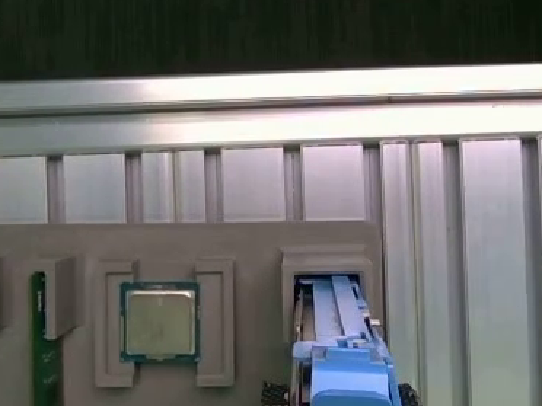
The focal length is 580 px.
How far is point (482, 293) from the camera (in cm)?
28.8
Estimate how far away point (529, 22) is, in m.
1.10
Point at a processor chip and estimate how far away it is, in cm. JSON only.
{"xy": [158, 310], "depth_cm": 26.6}
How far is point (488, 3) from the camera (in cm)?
110.5
